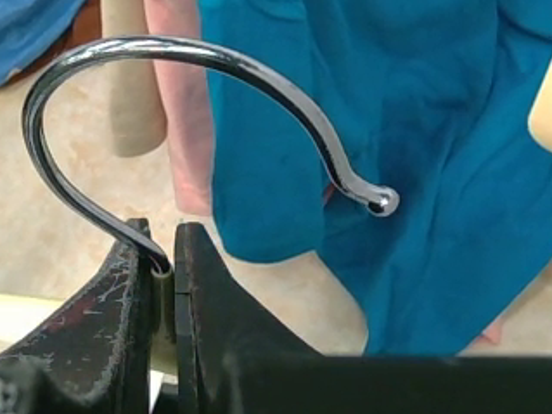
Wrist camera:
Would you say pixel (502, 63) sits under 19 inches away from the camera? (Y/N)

N.

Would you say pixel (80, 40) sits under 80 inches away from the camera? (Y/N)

Y.

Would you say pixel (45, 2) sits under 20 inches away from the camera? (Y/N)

N.

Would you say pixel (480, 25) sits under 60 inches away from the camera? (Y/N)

Y.

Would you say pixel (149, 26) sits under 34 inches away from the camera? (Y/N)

Y.

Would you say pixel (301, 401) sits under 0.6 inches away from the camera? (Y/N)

N.

